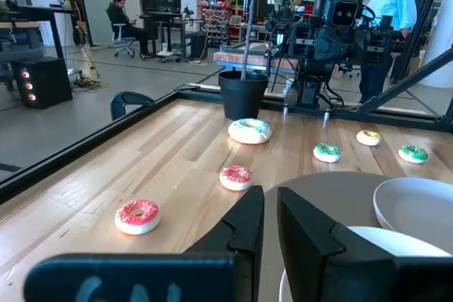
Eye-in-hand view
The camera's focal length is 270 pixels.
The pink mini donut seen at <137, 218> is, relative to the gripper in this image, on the left.
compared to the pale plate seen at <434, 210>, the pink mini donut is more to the left in this shot.
